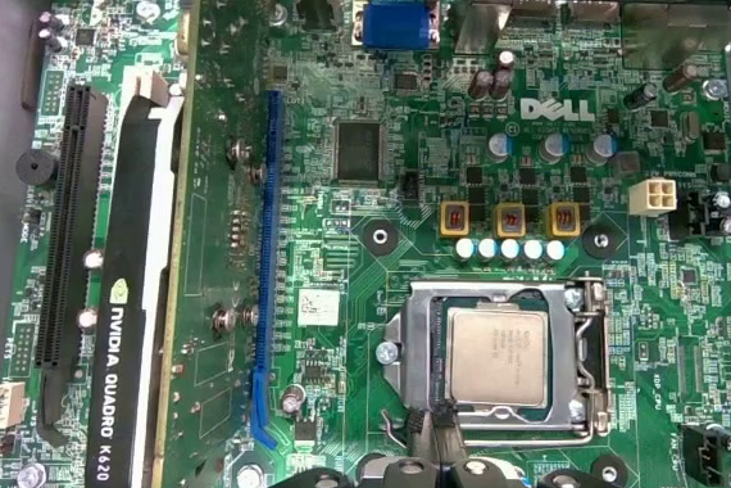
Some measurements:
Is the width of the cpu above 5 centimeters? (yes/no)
no
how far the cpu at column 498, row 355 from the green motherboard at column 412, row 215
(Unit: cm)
5.3 centimeters
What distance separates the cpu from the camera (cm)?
16.0 centimeters
